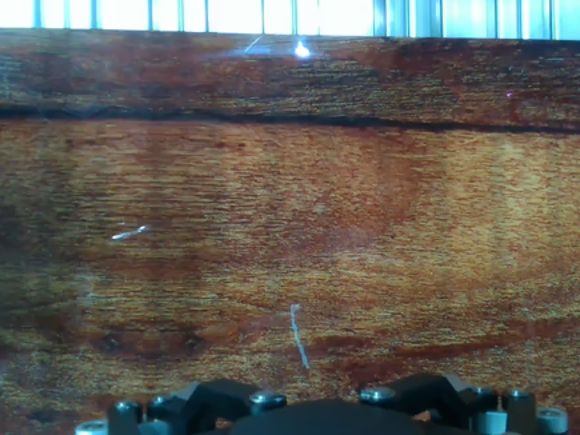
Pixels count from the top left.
In the real scene, the surface at [579, 56] and the surface at [390, 263] are separated by twenty centimetres, point to point.
From the lens, the surface at [146, 295] is about forty-three centimetres away.
Seen from the camera, the surface at [390, 263] lies at a depth of forty-two centimetres.
The surface at [579, 56] appears at a camera distance of forty-one centimetres.
The camera is separated from the surface at [183, 264] by forty-three centimetres.
The z-distance from the camera to the surface at [271, 387] is forty-two centimetres.
As far as I can tell, the surface at [43, 127] is forty-three centimetres from the camera.
